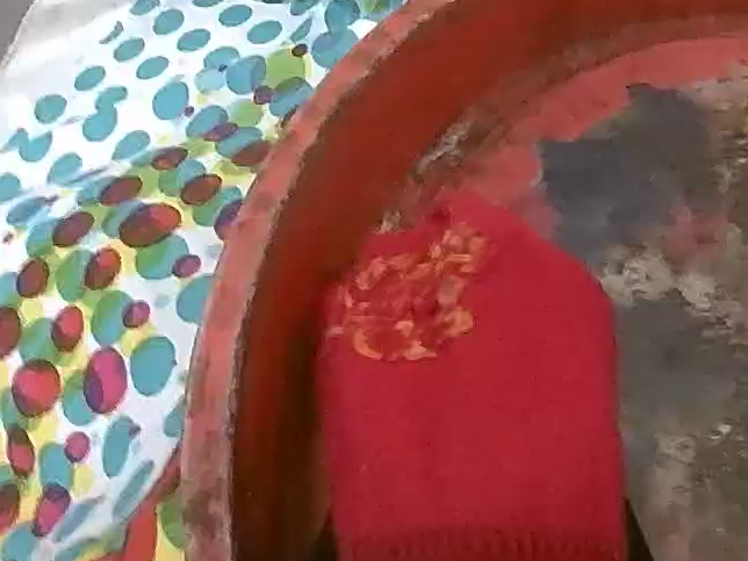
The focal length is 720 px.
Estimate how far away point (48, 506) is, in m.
0.243
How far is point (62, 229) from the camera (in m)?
0.290
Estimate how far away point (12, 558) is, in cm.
22.7
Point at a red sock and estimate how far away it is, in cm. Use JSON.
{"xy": [468, 402], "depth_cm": 10.5}
